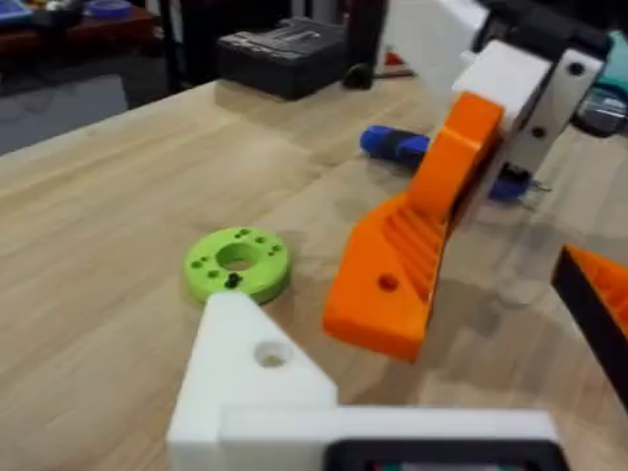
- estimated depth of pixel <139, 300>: 397 millimeters.
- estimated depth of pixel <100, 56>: 1493 millimeters.
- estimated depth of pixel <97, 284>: 410 millimeters.
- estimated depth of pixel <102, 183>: 535 millimeters.
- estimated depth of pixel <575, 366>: 352 millimeters.
